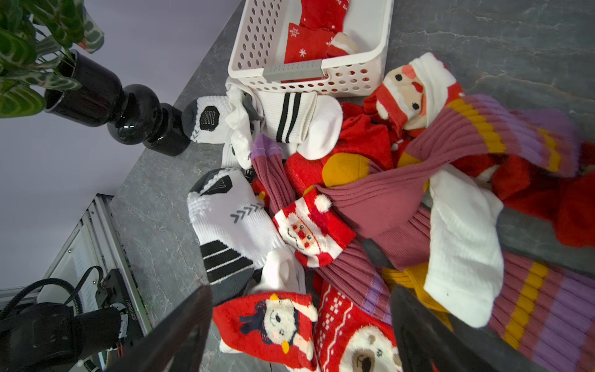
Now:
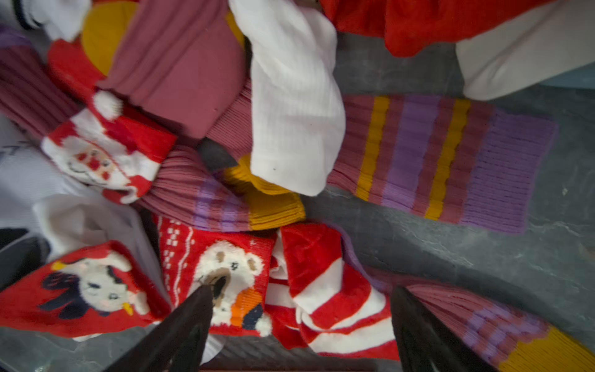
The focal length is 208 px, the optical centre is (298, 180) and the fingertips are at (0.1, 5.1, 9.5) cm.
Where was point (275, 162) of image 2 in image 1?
[448, 289]
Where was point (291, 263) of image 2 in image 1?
out of view
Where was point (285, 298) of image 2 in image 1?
out of view
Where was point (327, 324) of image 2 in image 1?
out of view
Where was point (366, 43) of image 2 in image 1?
[525, 216]
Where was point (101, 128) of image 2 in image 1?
[307, 211]
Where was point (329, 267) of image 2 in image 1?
out of view
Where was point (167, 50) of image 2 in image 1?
[379, 188]
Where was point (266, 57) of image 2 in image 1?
[446, 210]
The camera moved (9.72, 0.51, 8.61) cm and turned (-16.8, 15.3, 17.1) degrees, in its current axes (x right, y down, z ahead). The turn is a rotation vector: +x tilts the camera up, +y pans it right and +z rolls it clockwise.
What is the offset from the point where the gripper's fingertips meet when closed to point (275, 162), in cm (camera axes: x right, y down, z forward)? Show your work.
Match in image 1: (448, 289)
Lens distortion: small
Without the rotation = (448, 289) rotated by (16.8, -15.3, -17.1) degrees = (381, 180)
Shift in x = 381 - 275 = 106 px
Pixels from centre = 381 - 298 = 83 px
Depth = (focal length * move right - pixels from centre * move ahead) / shift = (208 * 9.72 - 83 * 8.61) / 106 = (2021.76 - 714.63) / 106 = 1307.13 / 106 = 12.3 cm
Right of the camera = (x - centre x) * depth / focal length = (275 - 298) * 12.3 / 208 = -1.4 cm
Down from the camera = (y - centre y) * depth / focal length = (162 - 180) * 12.3 / 208 = -1.1 cm
Offset = (right, down, depth) - fingertips = (-1.4, -1.1, 12.3) - (0.1, 5.1, 9.5) = (-1.5, -6.2, 2.8) cm
If I closed now, would that point be between the fingertips? no
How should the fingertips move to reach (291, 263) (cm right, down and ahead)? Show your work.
Match in image 1: out of view, so can't triangulate
Estimated depth ≈ 13.5 cm
Right of the camera ≈ -0.5 cm
Down from the camera ≈ 5.0 cm
Offset = (right, down, depth) - fingertips = (-0.5, 5.0, 13.5) - (0.1, 5.1, 9.5) = (-0.6, -0.1, 4.0) cm
If I closed now, would that point be between the fingertips? no
